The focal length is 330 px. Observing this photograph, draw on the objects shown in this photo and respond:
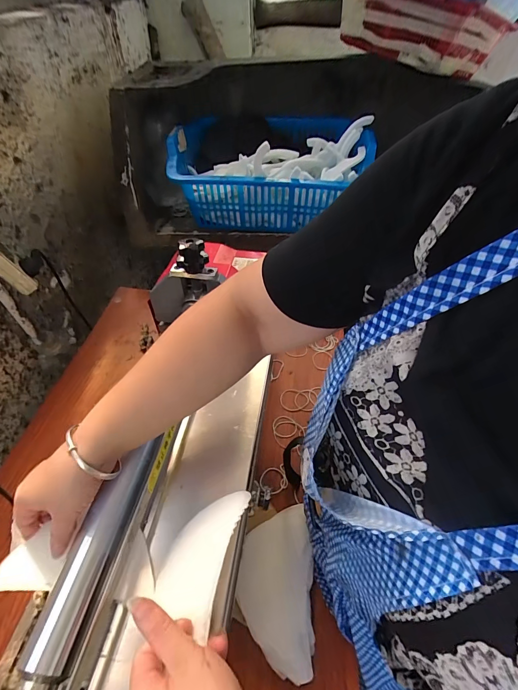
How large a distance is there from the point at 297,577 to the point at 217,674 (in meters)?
0.28

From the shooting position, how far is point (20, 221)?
714mm

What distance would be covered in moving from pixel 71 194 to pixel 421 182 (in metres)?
1.00

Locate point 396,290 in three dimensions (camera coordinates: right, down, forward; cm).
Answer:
(9.2, -3.6, 22.0)

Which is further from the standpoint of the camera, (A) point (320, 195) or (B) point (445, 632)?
(A) point (320, 195)

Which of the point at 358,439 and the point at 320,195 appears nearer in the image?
the point at 358,439

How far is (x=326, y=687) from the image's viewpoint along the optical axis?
414mm

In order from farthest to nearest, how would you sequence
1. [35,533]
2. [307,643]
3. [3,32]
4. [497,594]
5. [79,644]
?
[3,32], [307,643], [35,533], [79,644], [497,594]

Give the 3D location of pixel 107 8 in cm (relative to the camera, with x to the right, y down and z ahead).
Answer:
(-53.4, -118.7, 116.2)

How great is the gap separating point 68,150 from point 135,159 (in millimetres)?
172

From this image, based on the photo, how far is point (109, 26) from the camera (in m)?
1.16

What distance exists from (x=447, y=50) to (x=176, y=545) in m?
1.14

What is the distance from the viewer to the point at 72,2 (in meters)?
0.93

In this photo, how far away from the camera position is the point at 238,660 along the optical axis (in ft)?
1.36

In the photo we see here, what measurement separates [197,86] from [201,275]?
79.4 centimetres

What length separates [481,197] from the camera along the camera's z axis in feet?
0.60

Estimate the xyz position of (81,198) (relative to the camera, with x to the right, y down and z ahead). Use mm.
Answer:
(-523, -430, 971)

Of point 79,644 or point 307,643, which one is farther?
point 307,643

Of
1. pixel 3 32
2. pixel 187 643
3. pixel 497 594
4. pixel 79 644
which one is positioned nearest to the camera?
pixel 497 594

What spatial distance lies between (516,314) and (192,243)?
40.3cm

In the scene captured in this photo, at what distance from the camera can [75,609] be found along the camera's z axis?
28.0 cm

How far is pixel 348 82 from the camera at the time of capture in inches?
39.37

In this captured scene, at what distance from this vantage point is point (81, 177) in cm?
97.5
